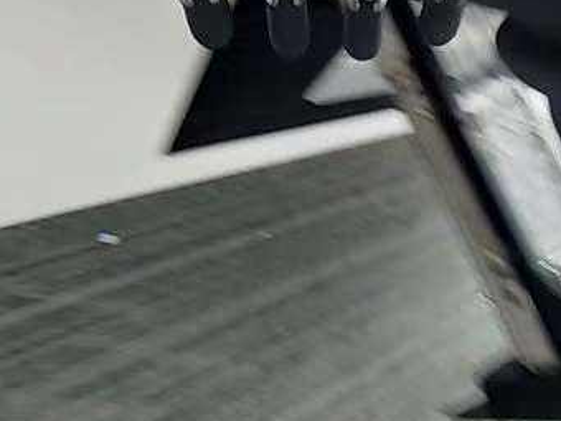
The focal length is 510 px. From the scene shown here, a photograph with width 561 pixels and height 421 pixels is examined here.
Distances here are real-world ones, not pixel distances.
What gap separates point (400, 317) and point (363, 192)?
209mm

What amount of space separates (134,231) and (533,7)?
65.6 cm

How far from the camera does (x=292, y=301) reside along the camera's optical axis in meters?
0.726

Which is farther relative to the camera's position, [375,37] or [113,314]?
[113,314]

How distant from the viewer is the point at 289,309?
0.720m

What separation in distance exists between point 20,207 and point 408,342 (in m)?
0.538

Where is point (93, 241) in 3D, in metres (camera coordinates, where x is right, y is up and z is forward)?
(-0.216, -0.035, 0.657)

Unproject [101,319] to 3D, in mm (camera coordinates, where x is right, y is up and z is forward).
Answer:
(-197, -122, 632)

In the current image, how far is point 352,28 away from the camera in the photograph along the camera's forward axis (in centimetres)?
17.2

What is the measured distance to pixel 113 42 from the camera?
365mm

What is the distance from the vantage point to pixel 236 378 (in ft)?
2.177

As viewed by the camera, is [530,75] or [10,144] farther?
[10,144]

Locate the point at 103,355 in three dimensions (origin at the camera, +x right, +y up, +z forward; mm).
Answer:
(-191, -159, 621)

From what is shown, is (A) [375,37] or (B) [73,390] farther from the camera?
(B) [73,390]

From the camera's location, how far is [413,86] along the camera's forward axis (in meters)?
0.271

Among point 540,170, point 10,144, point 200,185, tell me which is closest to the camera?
point 540,170

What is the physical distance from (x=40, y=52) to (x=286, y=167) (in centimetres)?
47.3

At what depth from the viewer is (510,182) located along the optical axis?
0.241 m

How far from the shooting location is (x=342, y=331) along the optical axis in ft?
2.427

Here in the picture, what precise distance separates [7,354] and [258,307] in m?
0.273

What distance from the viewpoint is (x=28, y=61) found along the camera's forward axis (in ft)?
1.172

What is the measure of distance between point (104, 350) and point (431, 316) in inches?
18.45

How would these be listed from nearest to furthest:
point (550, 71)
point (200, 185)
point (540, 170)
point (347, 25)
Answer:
point (550, 71) → point (347, 25) → point (540, 170) → point (200, 185)
